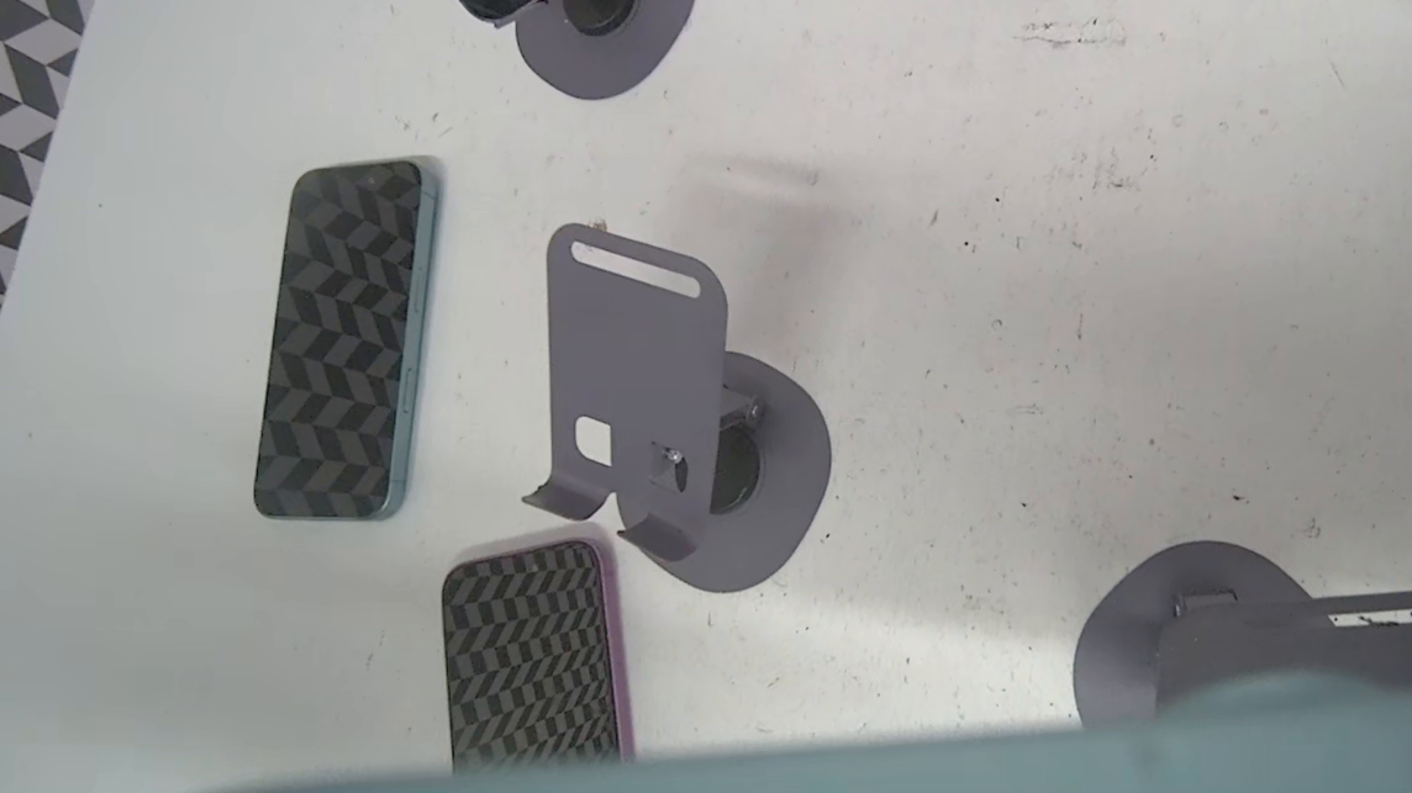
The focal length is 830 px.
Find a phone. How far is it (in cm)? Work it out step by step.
Position in the image: (351, 306)
Endpoints: (327, 517), (368, 164)
Apparent size = √((368 - 327)² + (517 - 164)²) = 355 px
True size ≈ 15.1 cm
Depth = focal length × true size / apparent size = 830 × 15.1 / 355 = 35.3 cm
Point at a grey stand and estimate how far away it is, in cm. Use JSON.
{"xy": [712, 398], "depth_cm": 24.3}
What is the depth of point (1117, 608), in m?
0.282
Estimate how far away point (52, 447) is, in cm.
40.3
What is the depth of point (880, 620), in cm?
30.0
